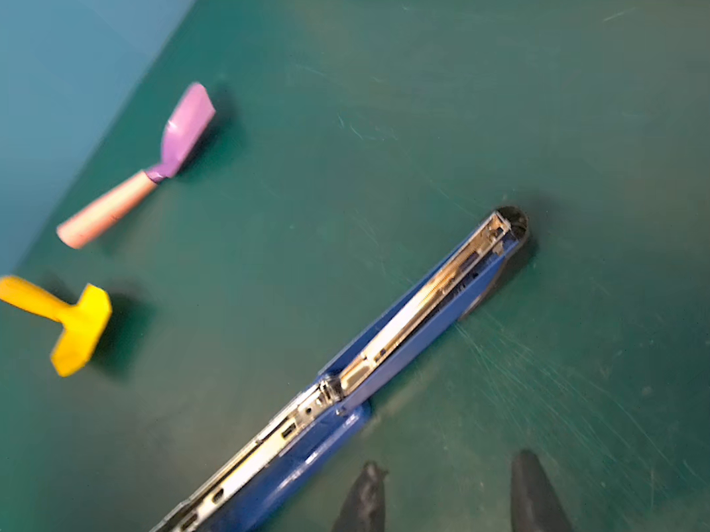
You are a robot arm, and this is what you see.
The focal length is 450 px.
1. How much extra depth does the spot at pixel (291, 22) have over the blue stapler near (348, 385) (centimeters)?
Roughly 22.0 cm.
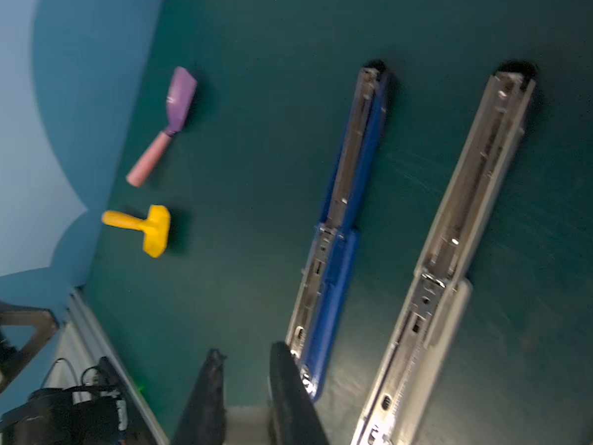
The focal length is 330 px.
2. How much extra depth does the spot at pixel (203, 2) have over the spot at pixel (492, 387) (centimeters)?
Roughly 25.7 cm.
